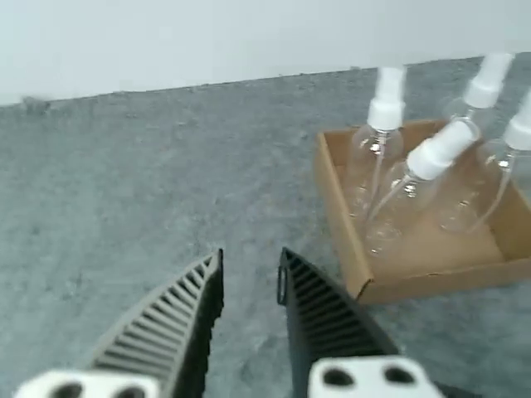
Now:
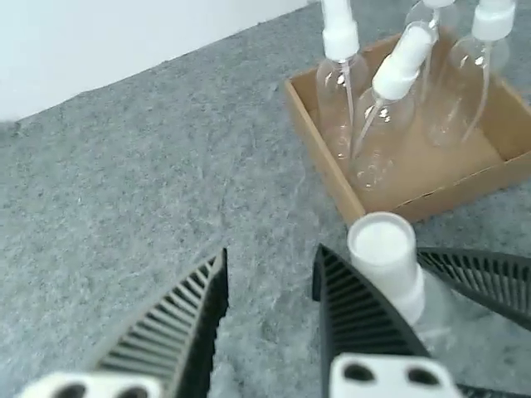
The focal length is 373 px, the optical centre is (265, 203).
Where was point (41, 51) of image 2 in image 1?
[93, 44]
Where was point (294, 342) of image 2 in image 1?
[273, 390]
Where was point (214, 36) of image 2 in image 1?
[257, 73]
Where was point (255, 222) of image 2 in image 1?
[258, 259]
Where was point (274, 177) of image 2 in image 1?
[285, 219]
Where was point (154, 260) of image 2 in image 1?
[150, 270]
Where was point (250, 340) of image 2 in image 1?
[227, 379]
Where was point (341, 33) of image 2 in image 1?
[388, 107]
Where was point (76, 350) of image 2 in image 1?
[47, 342]
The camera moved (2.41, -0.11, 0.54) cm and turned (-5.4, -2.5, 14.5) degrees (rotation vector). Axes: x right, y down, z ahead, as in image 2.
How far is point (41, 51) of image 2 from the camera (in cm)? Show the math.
In image 1: (93, 44)
Lens distortion: small
Corrected for the turn = (93, 44) rotated by (5.4, 2.5, -14.5) degrees = (67, 53)
Disparity in x = 67 - 41 = 26 px
Pixels from centre = 67 - 265 = -198 px
Depth = (focal length * move right - pixels from centre * move ahead) / disparity = (373 * 2.41 - (-198) * 0.54) / 26 = (898.93 - (-106.92)) / 26 = 1005.85 / 26 = 38.7 cm
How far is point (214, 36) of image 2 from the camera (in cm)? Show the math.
In image 1: (257, 73)
Lens distortion: small
Corrected for the turn = (257, 73) rotated by (5.4, 2.5, -14.5) degrees = (235, 37)
Disparity in x = 235 - 214 = 21 px
Pixels from centre = 235 - 265 = -30 px
Depth = (focal length * move right - pixels from centre * move ahead) / disparity = (373 * 2.41 - (-30) * 0.54) / 21 = (898.93 - (-16.2)) / 21 = 915.13 / 21 = 43.6 cm
